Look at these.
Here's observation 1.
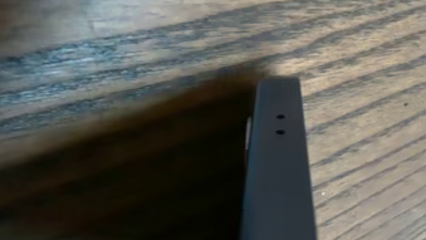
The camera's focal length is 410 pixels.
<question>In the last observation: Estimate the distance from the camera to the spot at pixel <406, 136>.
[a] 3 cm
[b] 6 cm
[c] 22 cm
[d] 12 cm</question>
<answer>[d]</answer>
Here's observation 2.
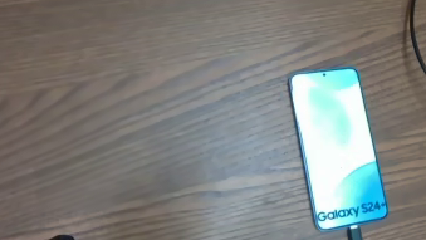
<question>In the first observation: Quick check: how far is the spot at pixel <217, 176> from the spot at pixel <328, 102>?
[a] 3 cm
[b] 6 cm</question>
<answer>[a]</answer>
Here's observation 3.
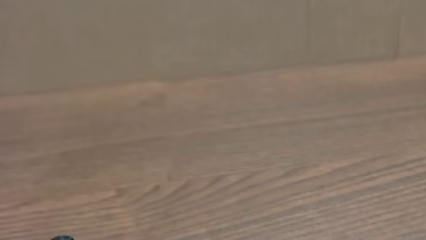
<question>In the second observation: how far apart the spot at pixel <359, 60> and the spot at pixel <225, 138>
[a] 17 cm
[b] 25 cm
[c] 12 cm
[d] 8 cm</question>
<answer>[a]</answer>
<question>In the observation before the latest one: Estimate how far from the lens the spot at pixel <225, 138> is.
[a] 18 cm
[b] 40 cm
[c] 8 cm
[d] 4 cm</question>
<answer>[b]</answer>
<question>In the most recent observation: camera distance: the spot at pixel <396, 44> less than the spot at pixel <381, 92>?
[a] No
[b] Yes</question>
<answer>[a]</answer>
